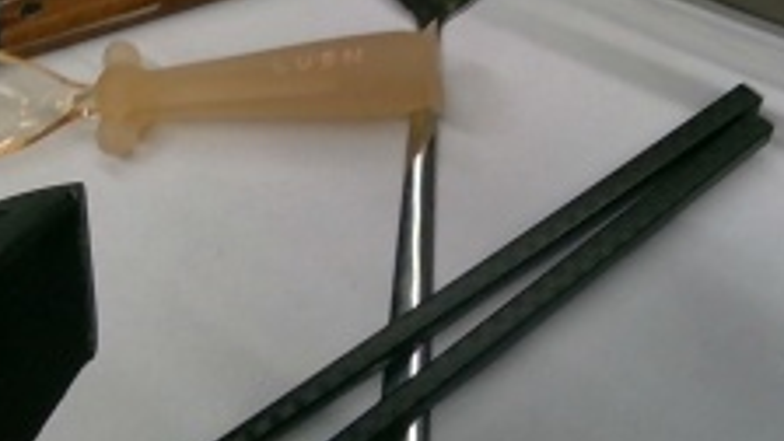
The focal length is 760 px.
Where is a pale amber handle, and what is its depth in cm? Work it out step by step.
Location: (362, 75)
Opposite edges: (95, 99), (438, 85)
Size in the image = √((438 - 95)² + (99 - 85)²) = 343 px
Physical size ≈ 7.6 cm
Distance = focal length · physical size / size in the image = 760 · 7.6 / 343 = 16.8 cm
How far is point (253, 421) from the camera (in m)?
0.13
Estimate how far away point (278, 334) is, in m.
0.14
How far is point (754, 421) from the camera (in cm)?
12.7
